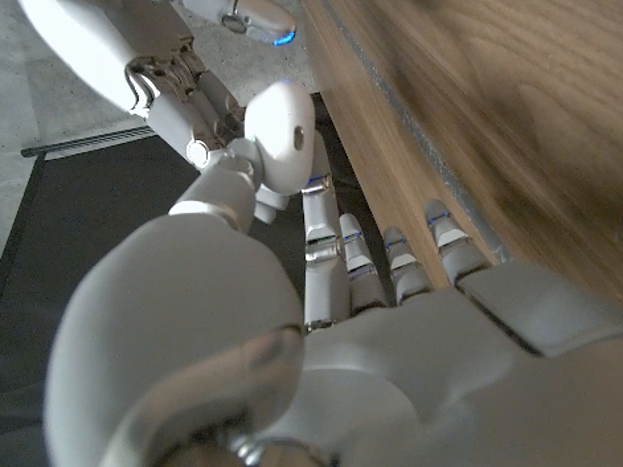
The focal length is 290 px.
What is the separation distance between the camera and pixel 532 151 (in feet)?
0.549

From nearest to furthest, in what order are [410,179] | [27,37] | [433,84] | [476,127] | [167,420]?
[167,420] → [476,127] → [433,84] → [410,179] → [27,37]

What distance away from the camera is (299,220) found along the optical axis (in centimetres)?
62.7

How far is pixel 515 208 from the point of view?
0.634ft

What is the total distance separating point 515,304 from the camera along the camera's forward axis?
0.063 meters

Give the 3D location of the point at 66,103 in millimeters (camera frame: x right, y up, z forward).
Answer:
(-624, 306, 822)

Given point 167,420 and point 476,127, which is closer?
point 167,420

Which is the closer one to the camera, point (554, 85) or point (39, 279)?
point (554, 85)

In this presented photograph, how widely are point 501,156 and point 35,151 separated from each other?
1.107 metres

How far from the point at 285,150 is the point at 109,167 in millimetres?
845

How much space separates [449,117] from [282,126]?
7.48 inches

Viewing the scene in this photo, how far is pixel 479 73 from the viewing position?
19.7cm

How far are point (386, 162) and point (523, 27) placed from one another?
10.85 inches

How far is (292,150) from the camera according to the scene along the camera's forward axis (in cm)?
12.1

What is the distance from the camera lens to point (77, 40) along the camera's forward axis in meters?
0.177

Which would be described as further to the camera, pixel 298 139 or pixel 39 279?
pixel 39 279

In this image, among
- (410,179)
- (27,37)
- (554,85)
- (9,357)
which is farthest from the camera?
(27,37)

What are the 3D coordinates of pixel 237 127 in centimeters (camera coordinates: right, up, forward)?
(-6.1, 8.1, 25.5)

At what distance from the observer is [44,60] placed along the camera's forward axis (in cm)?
75.7

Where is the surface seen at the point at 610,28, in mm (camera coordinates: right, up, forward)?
(125, 78, 114)

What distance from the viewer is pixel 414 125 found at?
315 mm

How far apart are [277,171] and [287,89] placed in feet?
0.103

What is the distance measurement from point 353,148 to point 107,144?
2.212 ft
